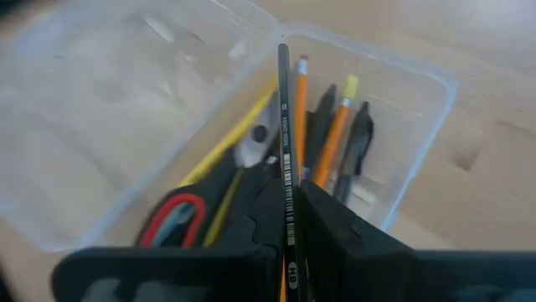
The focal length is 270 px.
Give the end-effector-frame move to the box near (127,70), all three parts. Measure in cm. A rough figure will do. Answer in JSON. Positive means right and up and forward.
=> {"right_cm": -15, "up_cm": 4, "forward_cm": 18}
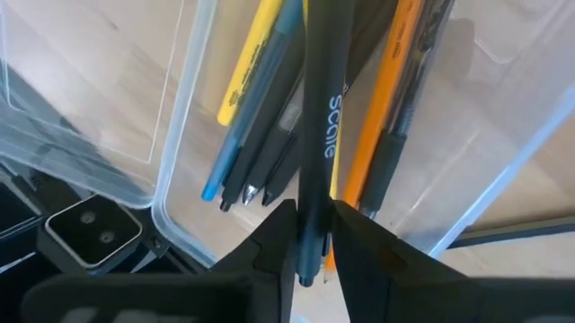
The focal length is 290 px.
Give the end-effector-frame move to the yellow pencil near (258,28), all three parts. Measure in cm. A rough figure will do. Answer in JSON. Positive means right and up and forward.
=> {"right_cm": -2, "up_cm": 7, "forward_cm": 5}
